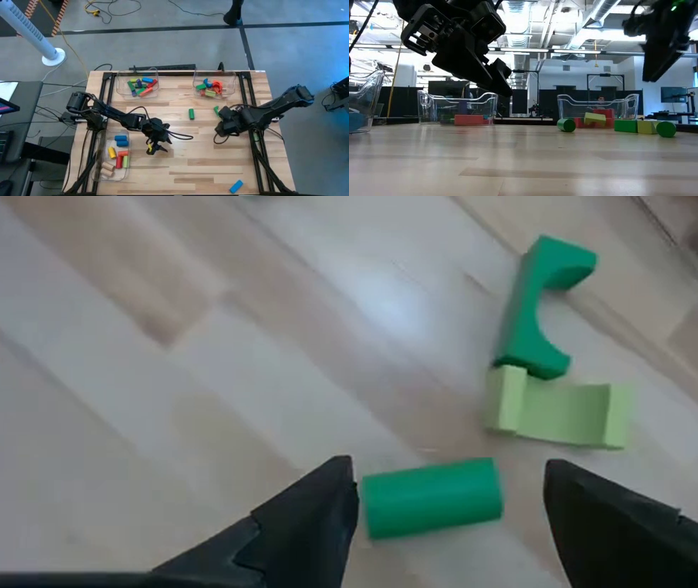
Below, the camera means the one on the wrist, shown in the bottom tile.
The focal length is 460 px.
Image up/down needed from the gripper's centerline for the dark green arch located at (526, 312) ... Up.
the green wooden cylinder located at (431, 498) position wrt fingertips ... 0.003 meters to the left, 0.056 meters down and 0.077 meters forward.
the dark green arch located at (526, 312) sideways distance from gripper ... 0.041 meters to the right.
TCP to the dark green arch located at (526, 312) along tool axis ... 0.116 meters.
